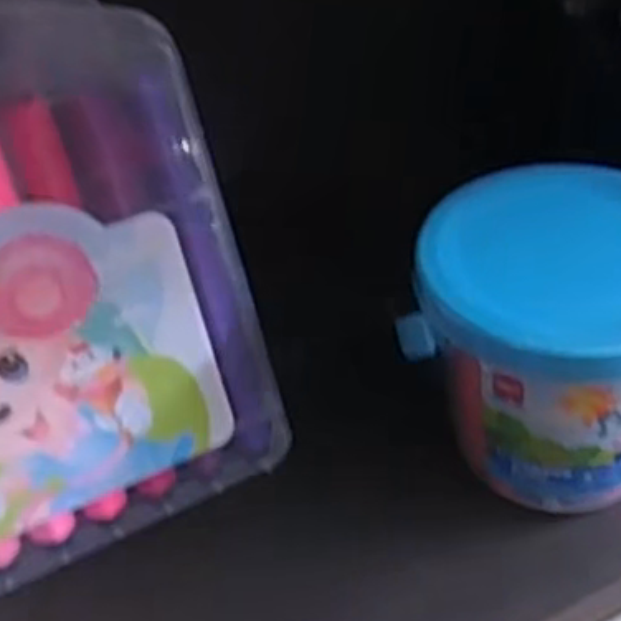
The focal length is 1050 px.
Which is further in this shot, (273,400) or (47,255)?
(273,400)

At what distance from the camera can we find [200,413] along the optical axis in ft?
1.08

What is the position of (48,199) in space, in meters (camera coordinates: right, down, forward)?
(-0.074, -0.032, 0.307)

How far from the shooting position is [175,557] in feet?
1.10

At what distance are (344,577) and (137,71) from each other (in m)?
0.16

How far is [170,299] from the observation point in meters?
0.32

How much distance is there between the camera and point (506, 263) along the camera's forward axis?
0.989 feet

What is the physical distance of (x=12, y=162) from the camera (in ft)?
0.99

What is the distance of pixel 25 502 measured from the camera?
315 millimetres

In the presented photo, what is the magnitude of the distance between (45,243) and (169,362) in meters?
0.05

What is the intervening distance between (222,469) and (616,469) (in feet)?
0.41

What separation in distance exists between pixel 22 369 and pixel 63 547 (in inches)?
2.28

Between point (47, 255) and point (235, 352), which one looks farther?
point (235, 352)

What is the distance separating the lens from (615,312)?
11.09 inches

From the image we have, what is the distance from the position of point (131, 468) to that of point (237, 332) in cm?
5.2

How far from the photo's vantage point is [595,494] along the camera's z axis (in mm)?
325

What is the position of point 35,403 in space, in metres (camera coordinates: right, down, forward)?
(-0.078, 0.026, 0.311)

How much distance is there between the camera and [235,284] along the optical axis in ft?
1.09

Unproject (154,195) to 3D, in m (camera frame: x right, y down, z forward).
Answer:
(-0.046, -0.034, 0.316)
